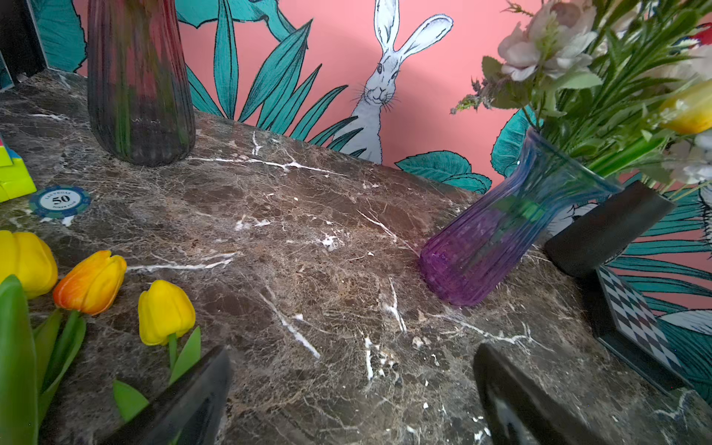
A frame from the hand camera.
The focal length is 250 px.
Would a coin placed midway between the purple vase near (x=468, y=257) and the poker chip near (x=60, y=201) be on the right of the poker chip near (x=60, y=201) in the photo?
Answer:
Yes.
Wedging a spacer between the purple vase and the poker chip near (x=60, y=201), should it be placed just left or right of the purple vase in the image?
Answer:
Left.
